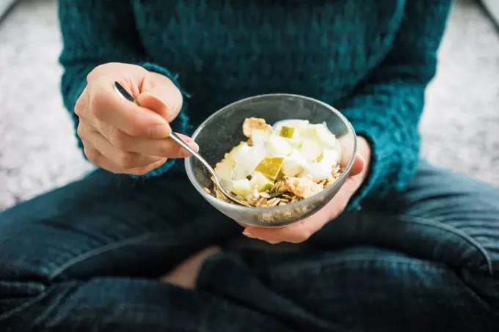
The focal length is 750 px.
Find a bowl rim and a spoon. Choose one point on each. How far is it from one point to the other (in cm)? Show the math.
Bowl rim: at (277, 207), depth ~ 53.2 cm
Spoon: at (176, 138), depth ~ 54.2 cm
Offset in the image plane ~ 8.8 cm
Depth offset = 54.2 - 53.2 = 1.0 cm
Distance = sqrt(offset in the image plane**2 + depth offset**2) = sqrt(8.8**2 + 1.0**2) = 8.9 cm
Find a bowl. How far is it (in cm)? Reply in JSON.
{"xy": [232, 135], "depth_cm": 64.1}
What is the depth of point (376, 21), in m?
0.710
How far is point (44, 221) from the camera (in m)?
0.735
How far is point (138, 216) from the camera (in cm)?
75.2
